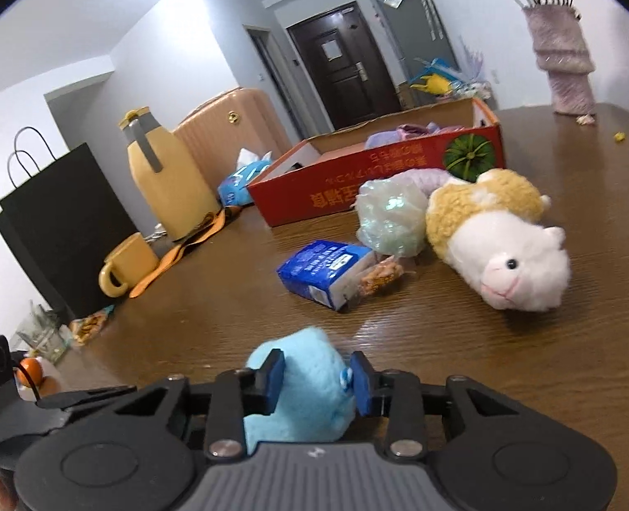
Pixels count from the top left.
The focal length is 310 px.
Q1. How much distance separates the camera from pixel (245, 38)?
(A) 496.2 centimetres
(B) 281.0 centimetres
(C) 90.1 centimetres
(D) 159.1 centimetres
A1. B

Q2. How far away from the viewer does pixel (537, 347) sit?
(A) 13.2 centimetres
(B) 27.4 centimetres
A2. A

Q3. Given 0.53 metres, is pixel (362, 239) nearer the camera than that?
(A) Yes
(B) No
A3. A

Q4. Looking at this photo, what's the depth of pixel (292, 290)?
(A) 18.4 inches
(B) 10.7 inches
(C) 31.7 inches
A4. B

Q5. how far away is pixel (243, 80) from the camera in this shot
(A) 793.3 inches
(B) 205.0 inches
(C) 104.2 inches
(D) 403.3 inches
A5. C

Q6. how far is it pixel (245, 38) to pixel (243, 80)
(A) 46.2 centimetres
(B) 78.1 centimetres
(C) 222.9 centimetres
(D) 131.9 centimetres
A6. B

